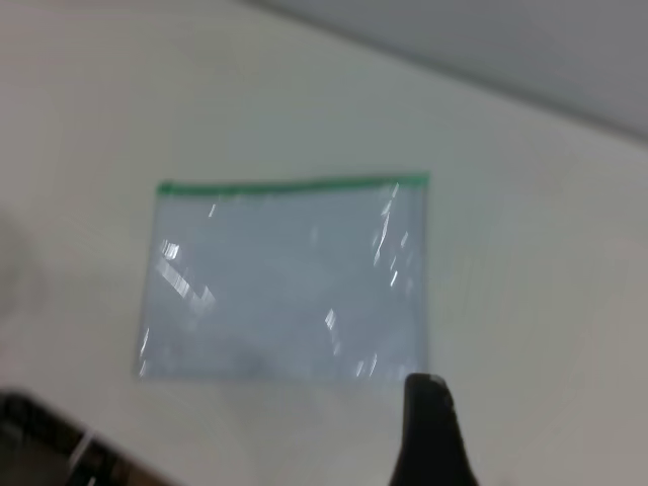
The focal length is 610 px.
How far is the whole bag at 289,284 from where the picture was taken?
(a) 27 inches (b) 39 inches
a
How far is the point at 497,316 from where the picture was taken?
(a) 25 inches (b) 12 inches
a
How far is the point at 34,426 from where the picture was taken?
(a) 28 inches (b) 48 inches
a
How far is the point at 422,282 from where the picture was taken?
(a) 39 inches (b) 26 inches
b
